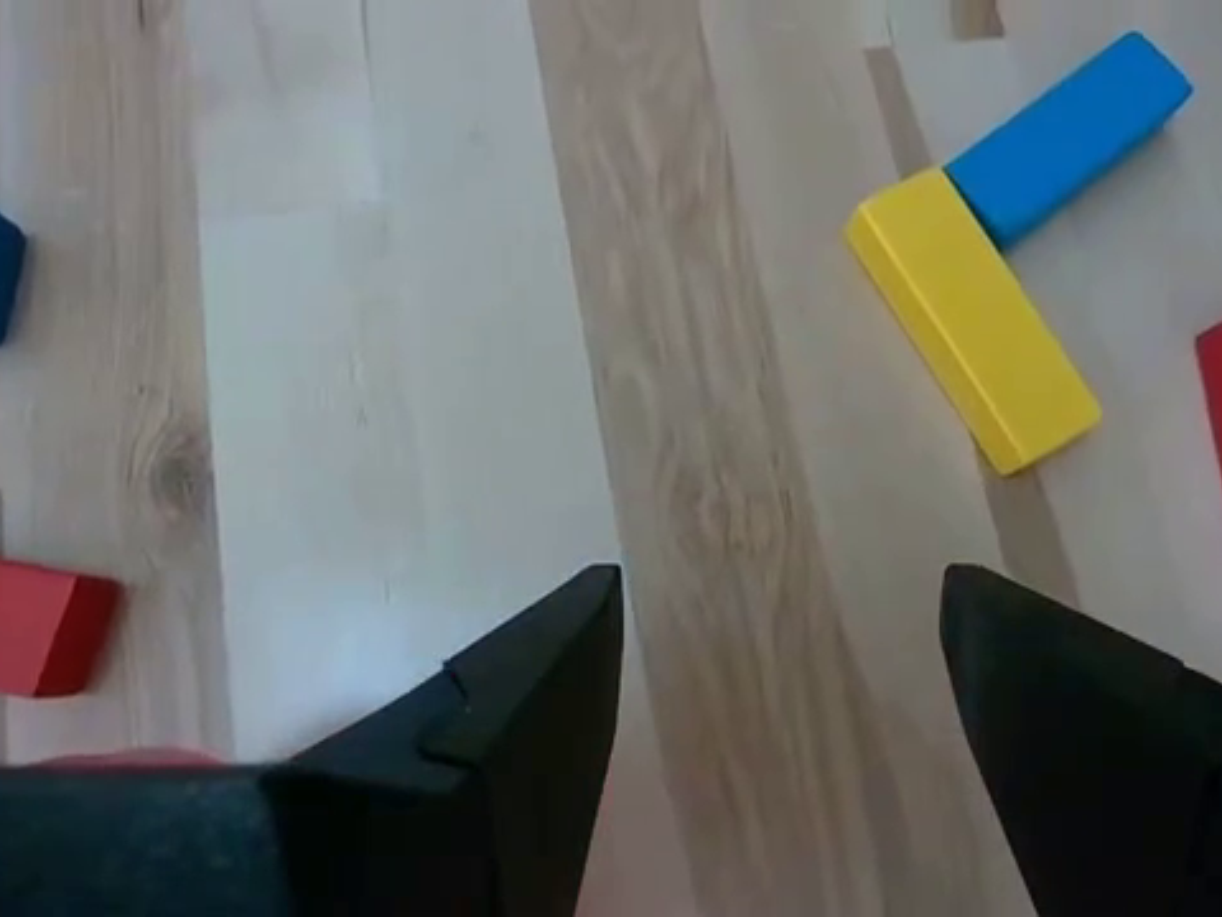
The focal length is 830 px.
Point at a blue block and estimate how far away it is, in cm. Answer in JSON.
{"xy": [1098, 113], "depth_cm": 21.4}
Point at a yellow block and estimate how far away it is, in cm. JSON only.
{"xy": [1014, 385], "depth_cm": 19.3}
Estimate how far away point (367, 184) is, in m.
0.20
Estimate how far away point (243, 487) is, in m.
0.18
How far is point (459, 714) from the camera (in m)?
0.07
